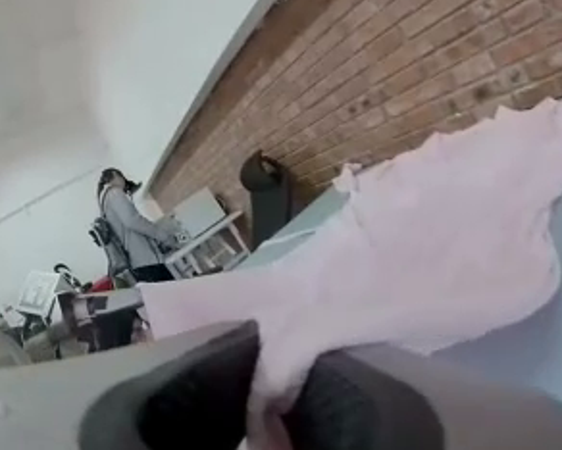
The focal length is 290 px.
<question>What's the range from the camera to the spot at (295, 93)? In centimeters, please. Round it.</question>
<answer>Roughly 105 centimeters from the viewpoint.</answer>
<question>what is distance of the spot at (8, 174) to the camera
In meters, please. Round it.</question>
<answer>Roughly 2.95 meters from the viewpoint.</answer>
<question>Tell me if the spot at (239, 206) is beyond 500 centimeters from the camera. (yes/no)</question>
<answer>No.</answer>
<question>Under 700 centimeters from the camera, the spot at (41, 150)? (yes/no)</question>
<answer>Yes.</answer>
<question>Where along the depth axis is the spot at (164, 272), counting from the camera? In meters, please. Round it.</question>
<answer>Close to 1.92 meters.</answer>
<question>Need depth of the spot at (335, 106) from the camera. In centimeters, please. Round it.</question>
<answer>It's roughly 96 centimeters from the lens.</answer>
